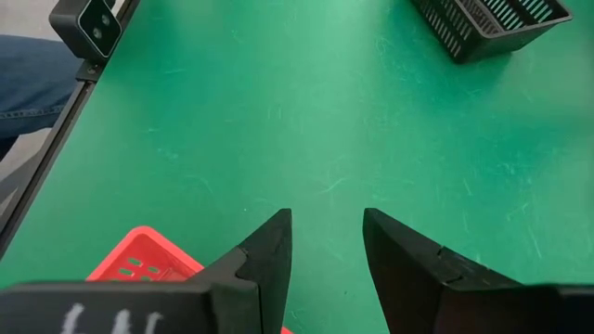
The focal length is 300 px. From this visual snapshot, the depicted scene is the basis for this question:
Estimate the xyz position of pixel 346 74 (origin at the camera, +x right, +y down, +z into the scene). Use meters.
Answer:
(0.050, -0.096, 0.305)

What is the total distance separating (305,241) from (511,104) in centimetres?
25.8

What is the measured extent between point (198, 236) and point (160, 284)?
0.21 metres

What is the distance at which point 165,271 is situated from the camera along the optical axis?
0.21 m

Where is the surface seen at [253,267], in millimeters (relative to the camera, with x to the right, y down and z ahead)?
(-9, 21, 63)

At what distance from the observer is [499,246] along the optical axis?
0.24 metres

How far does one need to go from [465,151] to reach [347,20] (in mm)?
190

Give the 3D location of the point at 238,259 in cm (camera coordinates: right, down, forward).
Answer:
(-1.3, 2.0, 6.7)

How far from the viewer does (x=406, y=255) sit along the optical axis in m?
0.07

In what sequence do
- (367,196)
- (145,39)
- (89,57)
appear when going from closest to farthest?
1. (367,196)
2. (89,57)
3. (145,39)

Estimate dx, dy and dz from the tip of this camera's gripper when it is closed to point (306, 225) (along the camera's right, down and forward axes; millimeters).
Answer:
(-3, 27, 130)

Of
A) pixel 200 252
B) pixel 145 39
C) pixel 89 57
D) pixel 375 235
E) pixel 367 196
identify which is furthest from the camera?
pixel 145 39

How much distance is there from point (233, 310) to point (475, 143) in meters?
0.30

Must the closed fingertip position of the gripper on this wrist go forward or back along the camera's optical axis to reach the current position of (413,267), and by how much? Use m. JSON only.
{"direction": "back", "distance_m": 0.040}

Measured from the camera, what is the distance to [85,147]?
0.821 feet

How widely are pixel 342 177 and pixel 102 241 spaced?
0.19 metres

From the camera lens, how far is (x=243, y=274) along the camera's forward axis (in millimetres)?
60

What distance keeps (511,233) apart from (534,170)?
0.07 m

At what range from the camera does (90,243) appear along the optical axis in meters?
0.22

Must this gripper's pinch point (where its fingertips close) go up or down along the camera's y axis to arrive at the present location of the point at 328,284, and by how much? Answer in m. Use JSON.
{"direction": "down", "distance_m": 0.067}

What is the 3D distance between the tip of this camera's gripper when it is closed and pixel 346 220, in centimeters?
13.9

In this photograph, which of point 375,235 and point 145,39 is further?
point 145,39

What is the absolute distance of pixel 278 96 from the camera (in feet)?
0.94

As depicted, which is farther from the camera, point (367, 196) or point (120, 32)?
point (120, 32)

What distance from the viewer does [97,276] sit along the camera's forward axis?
15.7 cm

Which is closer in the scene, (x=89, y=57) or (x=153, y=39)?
(x=89, y=57)

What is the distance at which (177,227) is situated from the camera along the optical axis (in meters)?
0.23
